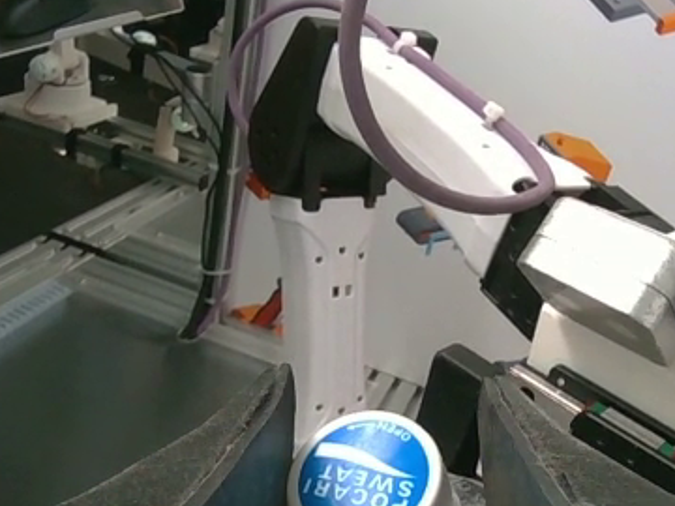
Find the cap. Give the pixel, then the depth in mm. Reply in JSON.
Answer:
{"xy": [366, 491], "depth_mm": 126}

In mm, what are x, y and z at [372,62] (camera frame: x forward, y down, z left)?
(421, -107, -20)

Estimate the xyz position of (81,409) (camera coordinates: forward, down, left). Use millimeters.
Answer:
(772, 162, 262)

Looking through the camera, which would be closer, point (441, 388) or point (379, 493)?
point (379, 493)

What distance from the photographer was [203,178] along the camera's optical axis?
1.292 metres

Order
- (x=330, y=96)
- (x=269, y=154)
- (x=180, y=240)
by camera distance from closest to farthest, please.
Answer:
(x=330, y=96) < (x=269, y=154) < (x=180, y=240)

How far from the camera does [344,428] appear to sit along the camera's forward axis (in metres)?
0.136

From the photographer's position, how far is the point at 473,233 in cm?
34.8

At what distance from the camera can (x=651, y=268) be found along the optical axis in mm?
177

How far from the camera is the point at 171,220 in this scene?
1.180 meters

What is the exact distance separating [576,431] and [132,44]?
2.545 feet

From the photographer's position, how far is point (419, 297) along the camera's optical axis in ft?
2.805

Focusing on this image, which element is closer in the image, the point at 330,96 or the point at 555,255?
the point at 555,255

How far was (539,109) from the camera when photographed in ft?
2.382

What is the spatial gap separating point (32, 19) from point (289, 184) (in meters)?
0.376

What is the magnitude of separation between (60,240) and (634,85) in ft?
2.569

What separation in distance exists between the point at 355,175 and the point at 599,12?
1.089ft

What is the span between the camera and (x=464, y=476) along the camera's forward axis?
0.231 metres
